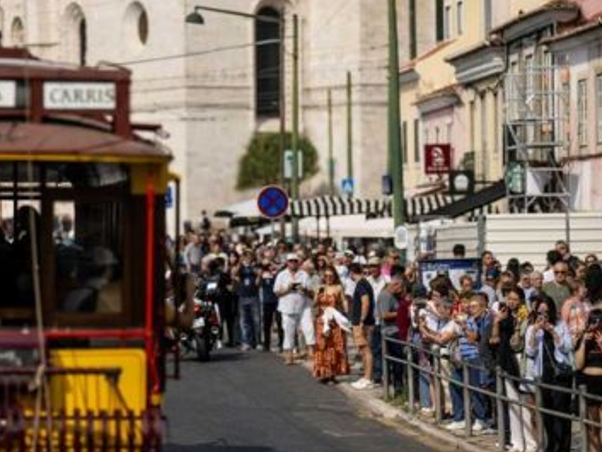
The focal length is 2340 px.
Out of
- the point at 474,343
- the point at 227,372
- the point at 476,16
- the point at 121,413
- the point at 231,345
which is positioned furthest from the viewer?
the point at 476,16

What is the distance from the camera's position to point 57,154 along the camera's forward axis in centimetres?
1204

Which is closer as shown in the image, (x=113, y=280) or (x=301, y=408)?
(x=113, y=280)

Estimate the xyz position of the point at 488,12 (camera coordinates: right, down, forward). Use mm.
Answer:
(4430, -5039, 55438)

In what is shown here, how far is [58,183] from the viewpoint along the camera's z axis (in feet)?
41.5

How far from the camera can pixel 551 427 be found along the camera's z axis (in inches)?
809

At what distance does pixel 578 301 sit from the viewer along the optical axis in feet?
66.5

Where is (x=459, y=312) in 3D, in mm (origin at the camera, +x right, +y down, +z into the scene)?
(1587, 871, 23502)

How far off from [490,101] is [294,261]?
19.2m

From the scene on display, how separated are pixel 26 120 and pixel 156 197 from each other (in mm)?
819

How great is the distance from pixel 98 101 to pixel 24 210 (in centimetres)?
102

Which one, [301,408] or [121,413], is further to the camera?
[301,408]

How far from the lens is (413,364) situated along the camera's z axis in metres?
25.2

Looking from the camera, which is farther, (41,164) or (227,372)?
(227,372)

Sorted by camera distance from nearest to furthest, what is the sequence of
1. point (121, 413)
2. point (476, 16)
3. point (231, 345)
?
point (121, 413)
point (231, 345)
point (476, 16)

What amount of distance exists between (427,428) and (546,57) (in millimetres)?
23817

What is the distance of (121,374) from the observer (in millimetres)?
12233

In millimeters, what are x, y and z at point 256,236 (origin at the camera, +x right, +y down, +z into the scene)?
(-1292, 299, 68136)

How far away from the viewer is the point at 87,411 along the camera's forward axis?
475 inches

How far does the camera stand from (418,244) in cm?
3865

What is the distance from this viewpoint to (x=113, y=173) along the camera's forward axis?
41.1 ft

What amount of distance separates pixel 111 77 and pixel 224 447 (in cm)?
1008

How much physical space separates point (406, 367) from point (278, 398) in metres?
2.77
